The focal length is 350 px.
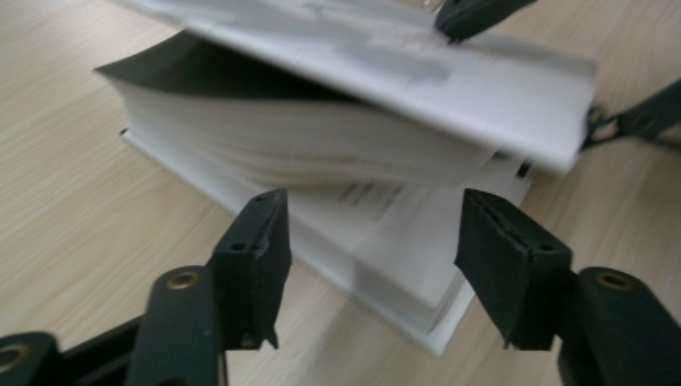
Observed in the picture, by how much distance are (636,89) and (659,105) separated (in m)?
0.090

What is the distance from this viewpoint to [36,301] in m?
0.160

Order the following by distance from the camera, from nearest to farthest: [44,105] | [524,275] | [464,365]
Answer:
1. [524,275]
2. [464,365]
3. [44,105]

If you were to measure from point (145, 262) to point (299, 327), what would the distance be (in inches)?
3.27

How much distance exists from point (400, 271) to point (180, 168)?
0.134 meters

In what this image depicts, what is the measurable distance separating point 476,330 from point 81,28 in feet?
1.189

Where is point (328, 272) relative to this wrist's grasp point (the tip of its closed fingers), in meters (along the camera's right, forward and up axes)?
(-0.015, 0.046, -0.029)

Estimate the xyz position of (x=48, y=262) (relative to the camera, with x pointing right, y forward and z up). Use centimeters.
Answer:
(-14.4, 17.1, -3.4)

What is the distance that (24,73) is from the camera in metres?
0.256

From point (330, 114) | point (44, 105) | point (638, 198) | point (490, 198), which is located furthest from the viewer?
point (44, 105)

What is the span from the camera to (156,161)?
7.90 inches

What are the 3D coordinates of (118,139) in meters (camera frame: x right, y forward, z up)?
(-0.137, 0.213, 0.033)

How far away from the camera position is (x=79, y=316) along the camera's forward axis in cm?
15.6

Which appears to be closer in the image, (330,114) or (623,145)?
(330,114)

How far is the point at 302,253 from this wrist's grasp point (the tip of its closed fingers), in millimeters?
62

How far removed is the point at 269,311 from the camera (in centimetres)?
7.8

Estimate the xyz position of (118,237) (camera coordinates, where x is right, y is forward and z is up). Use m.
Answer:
(-0.113, 0.176, -0.022)

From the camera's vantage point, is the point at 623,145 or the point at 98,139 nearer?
the point at 623,145

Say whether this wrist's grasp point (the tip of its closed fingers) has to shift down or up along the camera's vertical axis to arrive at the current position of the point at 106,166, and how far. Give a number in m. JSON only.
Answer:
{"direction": "up", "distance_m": 0.023}

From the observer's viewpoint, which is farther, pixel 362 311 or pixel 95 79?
pixel 95 79

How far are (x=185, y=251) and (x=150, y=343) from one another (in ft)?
0.420

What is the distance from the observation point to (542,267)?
6.6 cm

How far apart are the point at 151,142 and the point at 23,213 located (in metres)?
0.074

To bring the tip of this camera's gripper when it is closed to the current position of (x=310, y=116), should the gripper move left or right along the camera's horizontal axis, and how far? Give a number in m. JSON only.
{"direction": "left", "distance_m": 0.019}

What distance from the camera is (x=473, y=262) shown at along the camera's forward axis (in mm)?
90

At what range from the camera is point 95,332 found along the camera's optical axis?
15.2 centimetres

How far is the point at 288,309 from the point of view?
0.498 feet
